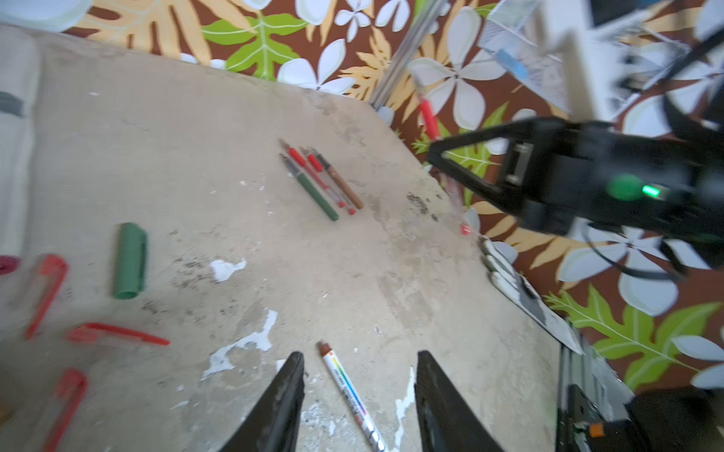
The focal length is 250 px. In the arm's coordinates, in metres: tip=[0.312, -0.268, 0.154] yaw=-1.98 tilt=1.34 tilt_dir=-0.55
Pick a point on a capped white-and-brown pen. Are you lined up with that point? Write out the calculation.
Capped white-and-brown pen: at (349, 394)
Where the gripper would land, going straight down: (255, 439)
Offset right in the picture ≈ 0.069 m
Offset up in the picture ≈ 0.033 m
Picture right, in the arm's axes = (cos(yaw), sin(yaw)) = (cos(-1.98), sin(-1.98)) = (-0.398, -0.917)
Picture up, in the arm's axes = (-sin(yaw), cos(yaw)) = (0.917, -0.398)
Move = offset right * picture right + offset up * picture up = 0.069 * (-0.398, -0.917) + 0.033 * (0.917, -0.398) = (0.003, -0.076) m
Target = tip + move = (0.312, -0.268) + (0.003, -0.076) = (0.315, -0.344) m
Length of the move = sqrt(0.003^2 + (-0.076)^2) = 0.076 m
Lined up (within 0.02 m)? 0.076 >= 0.02, so no
